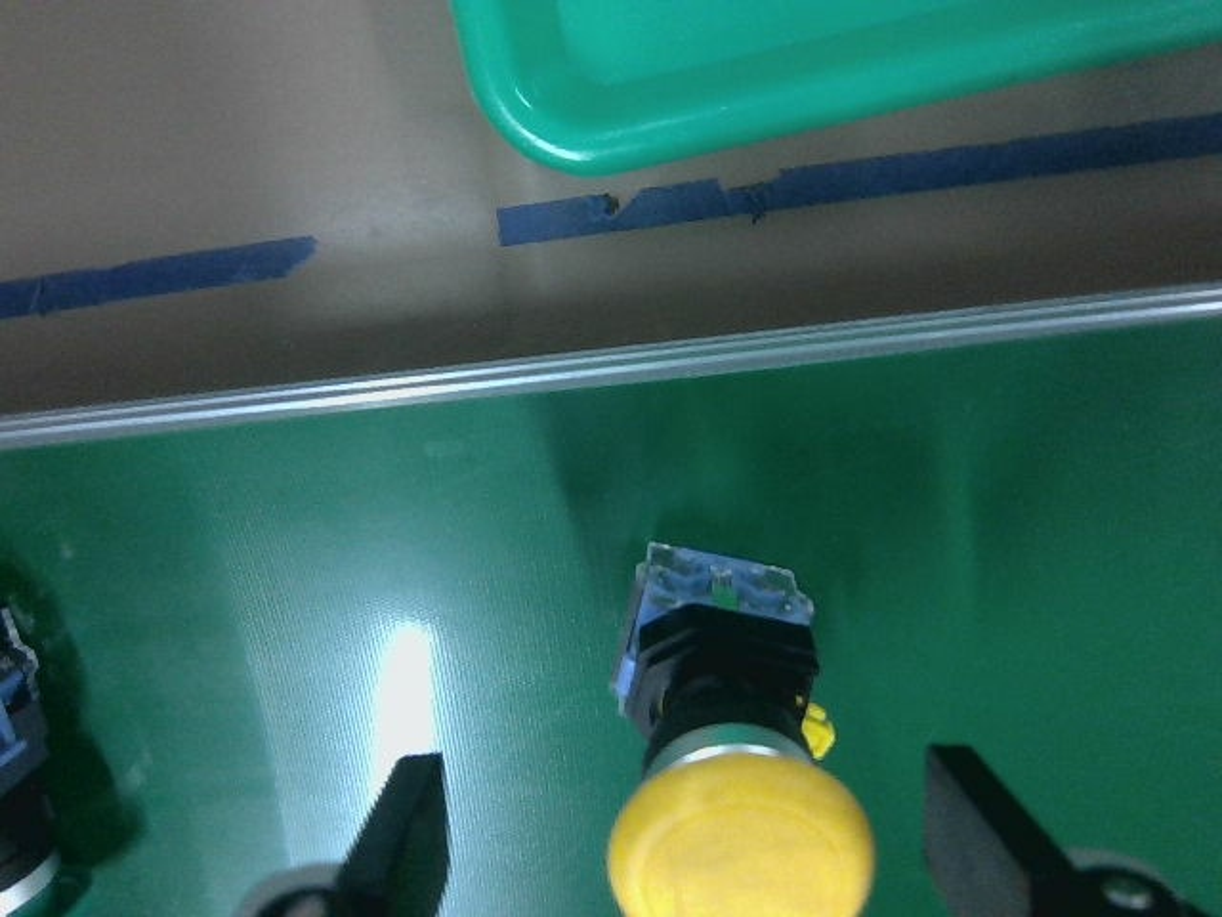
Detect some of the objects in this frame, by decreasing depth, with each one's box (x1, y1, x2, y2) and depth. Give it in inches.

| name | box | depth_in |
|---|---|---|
| blue tape strip | [0, 237, 317, 319] | 9.6 |
| blue tape strip | [498, 113, 1222, 246] | 8.8 |
| green plastic tray | [453, 0, 1222, 174] | 8.5 |
| green plastic tray | [0, 317, 1222, 917] | 7.2 |
| yellow push button | [607, 753, 874, 917] | 5.6 |

